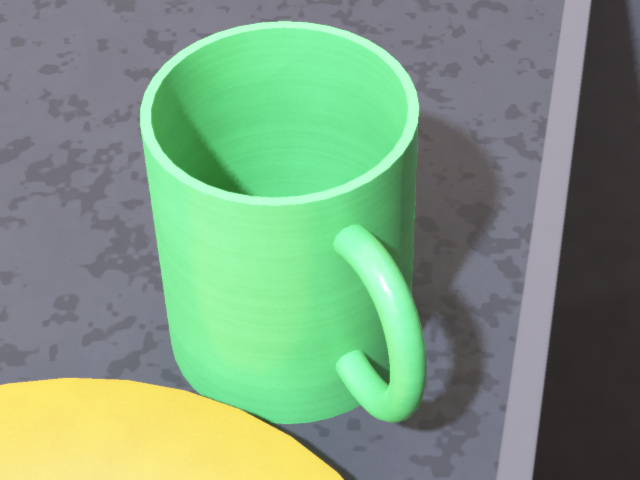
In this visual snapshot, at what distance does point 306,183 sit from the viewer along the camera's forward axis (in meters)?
0.49

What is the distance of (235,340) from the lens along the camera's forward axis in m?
0.43

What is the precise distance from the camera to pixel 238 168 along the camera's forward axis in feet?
1.56

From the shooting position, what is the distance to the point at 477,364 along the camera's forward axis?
1.547 ft

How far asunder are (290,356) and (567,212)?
0.13 metres

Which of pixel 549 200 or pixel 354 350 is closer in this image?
pixel 549 200

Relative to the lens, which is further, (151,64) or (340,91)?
(151,64)

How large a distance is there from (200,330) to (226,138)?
0.212 feet

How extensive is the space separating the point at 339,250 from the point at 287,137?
81mm

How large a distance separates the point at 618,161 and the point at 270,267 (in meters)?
0.12

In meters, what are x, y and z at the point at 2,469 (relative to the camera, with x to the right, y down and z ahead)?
(-0.093, 0.067, 0.434)

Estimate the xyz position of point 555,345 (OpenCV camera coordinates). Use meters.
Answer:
(0.057, 0.026, 0.360)

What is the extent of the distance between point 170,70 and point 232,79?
28 mm

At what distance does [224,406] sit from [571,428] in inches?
4.41

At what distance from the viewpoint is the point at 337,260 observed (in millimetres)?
409

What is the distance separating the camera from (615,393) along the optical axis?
14.51 inches

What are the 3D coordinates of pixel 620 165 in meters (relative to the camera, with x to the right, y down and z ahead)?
(0.064, -0.016, 0.315)

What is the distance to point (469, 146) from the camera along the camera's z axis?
543 mm

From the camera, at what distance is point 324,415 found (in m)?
0.46

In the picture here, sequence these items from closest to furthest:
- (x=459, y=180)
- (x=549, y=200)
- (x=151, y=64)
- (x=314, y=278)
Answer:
(x=549, y=200) → (x=314, y=278) → (x=459, y=180) → (x=151, y=64)

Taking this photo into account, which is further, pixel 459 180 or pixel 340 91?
pixel 459 180

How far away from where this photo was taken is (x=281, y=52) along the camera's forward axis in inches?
17.61

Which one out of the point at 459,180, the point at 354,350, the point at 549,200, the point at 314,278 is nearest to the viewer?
the point at 549,200
